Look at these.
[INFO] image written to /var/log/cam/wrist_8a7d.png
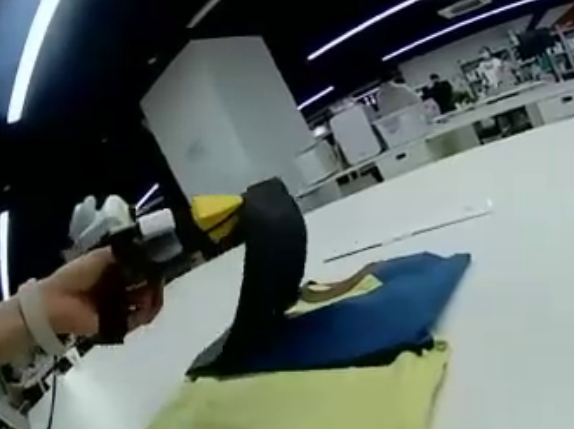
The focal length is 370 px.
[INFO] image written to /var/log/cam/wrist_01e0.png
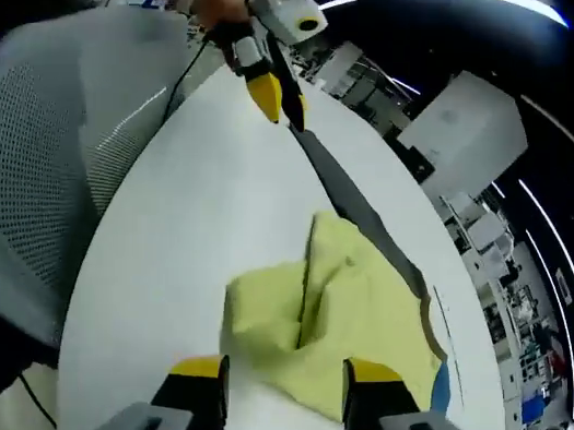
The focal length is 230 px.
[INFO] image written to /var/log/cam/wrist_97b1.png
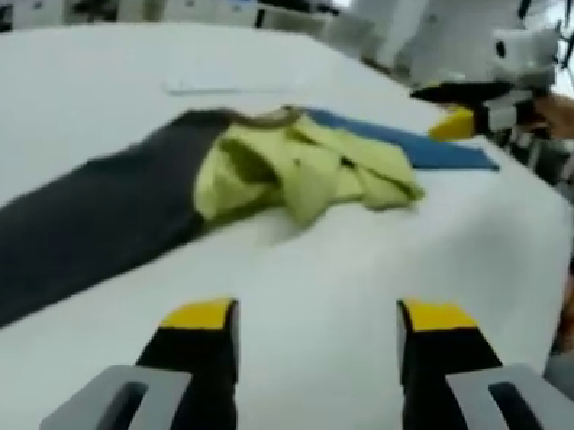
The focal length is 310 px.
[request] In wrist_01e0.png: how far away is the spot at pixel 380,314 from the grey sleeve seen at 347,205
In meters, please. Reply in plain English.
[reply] Somewhere around 0.20 meters.
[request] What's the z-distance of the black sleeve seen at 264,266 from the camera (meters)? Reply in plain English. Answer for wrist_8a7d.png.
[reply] The depth is 0.33 meters.
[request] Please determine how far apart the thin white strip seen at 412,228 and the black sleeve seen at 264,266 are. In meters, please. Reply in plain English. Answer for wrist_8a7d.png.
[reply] They're about 0.30 meters apart.
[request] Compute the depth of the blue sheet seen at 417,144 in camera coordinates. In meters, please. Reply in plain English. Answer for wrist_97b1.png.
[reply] I'd estimate 0.50 meters.
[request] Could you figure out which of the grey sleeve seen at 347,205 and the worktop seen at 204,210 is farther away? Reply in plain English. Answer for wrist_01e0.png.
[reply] The grey sleeve, I'd say.
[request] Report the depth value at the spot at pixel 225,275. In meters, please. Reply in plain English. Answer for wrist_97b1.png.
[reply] About 0.22 meters.
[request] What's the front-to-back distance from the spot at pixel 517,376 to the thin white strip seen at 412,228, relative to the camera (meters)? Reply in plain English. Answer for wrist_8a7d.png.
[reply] About 0.38 meters further away.
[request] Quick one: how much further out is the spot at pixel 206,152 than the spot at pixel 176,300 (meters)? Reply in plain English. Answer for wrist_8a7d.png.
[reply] Estimated 1.99 meters.
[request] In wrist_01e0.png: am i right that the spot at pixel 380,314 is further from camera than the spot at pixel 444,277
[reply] No.
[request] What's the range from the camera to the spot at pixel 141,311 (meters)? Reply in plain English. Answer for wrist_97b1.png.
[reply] Depth: 0.18 meters.
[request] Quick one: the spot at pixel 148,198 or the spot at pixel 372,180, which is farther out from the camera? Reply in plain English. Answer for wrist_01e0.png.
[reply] Probably the spot at pixel 372,180.
